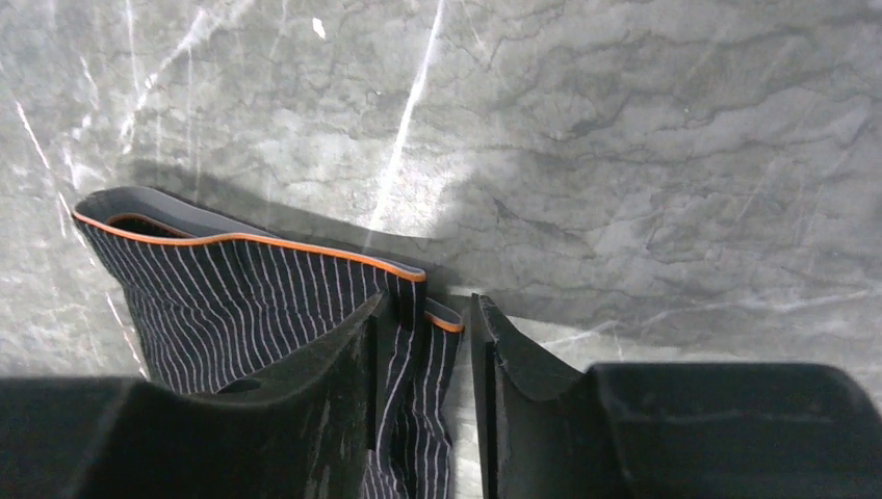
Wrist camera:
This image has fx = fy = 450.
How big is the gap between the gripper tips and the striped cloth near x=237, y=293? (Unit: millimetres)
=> 85 mm.
